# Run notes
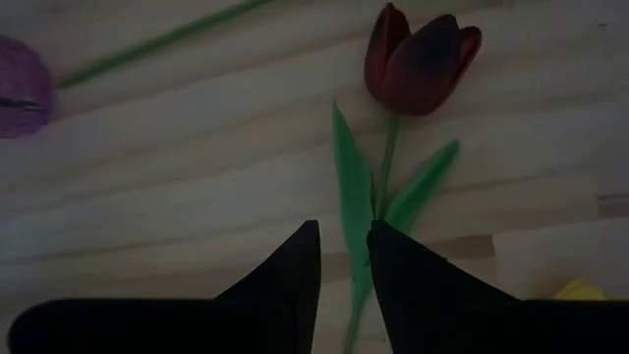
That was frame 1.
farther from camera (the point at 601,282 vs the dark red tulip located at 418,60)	The point at 601,282.
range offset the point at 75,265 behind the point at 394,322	6.0 inches.
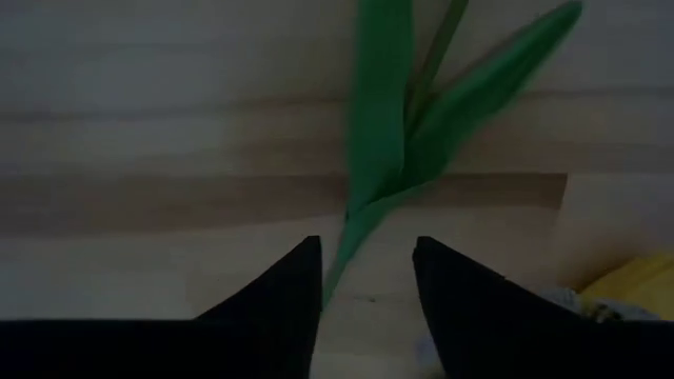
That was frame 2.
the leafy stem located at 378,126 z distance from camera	4.2 inches.
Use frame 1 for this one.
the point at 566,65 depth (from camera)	5.9 inches.
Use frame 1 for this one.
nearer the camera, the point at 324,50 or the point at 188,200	The point at 324,50.
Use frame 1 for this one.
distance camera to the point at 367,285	7.4 inches.
